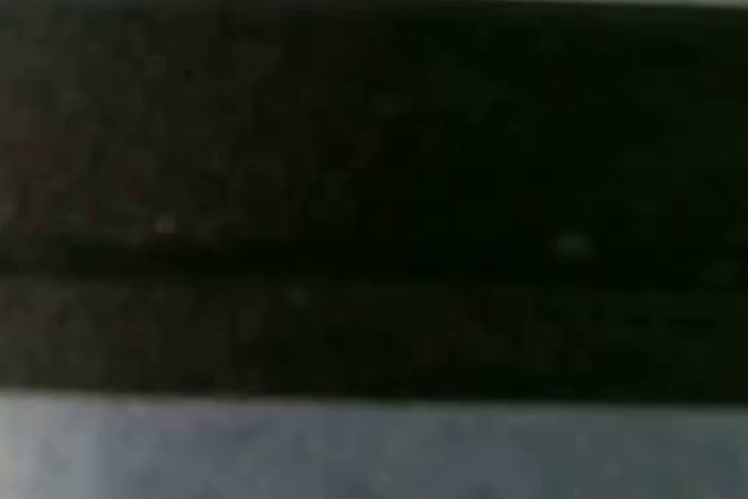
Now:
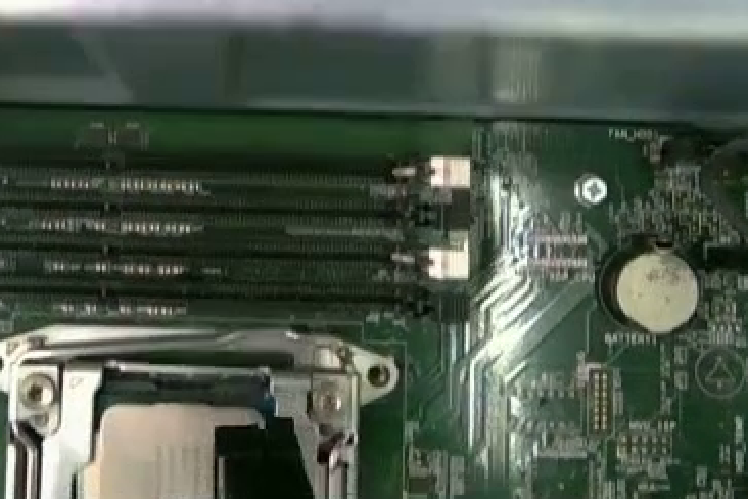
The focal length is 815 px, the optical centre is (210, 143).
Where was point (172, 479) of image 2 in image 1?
out of view
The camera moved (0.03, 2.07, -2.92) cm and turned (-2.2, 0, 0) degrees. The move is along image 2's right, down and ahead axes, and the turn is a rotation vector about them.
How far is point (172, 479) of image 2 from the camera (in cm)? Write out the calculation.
Same point in image 1: out of view, so can't triangulate
Estimated depth ≈ 18.8 cm
